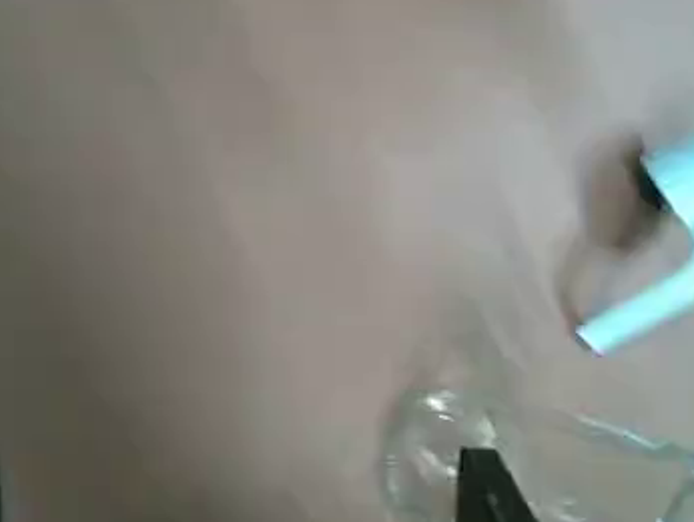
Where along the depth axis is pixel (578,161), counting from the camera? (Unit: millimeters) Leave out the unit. 498
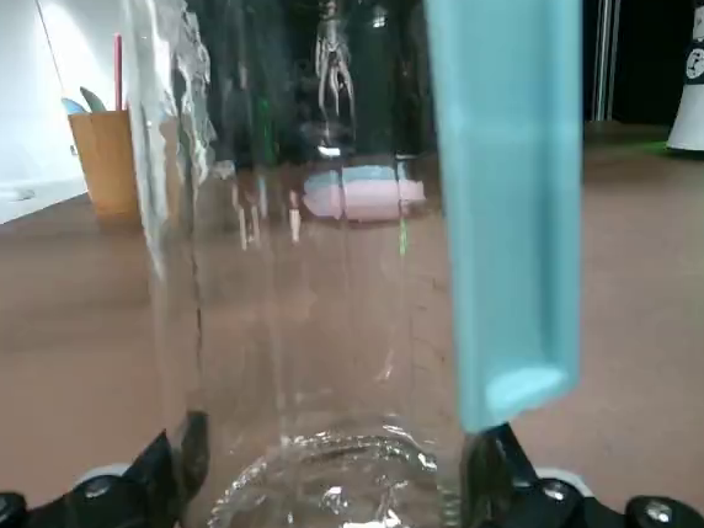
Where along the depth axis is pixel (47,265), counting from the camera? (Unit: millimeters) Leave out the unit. 446
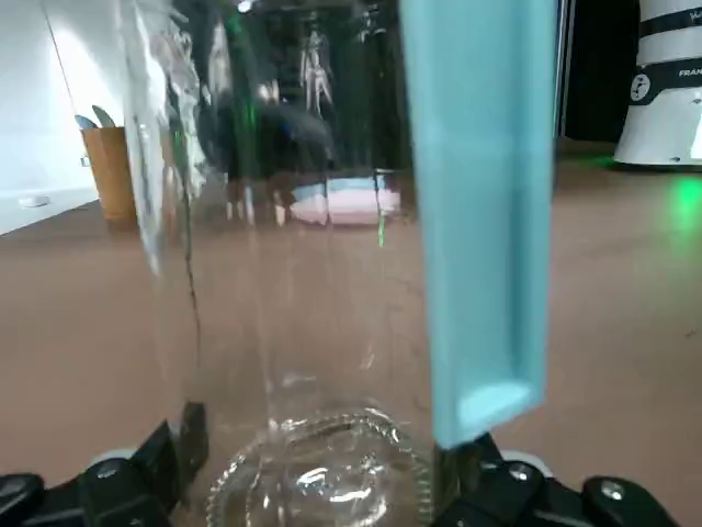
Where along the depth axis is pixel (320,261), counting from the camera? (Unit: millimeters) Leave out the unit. 221
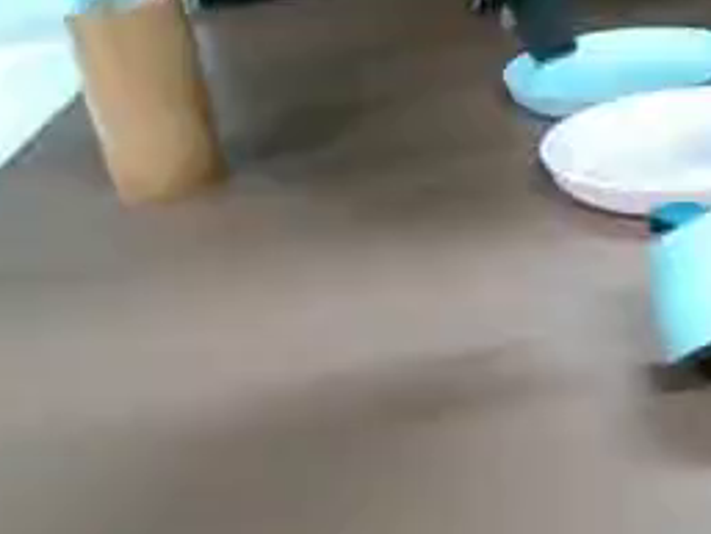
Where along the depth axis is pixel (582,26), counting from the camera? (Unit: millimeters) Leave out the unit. 985
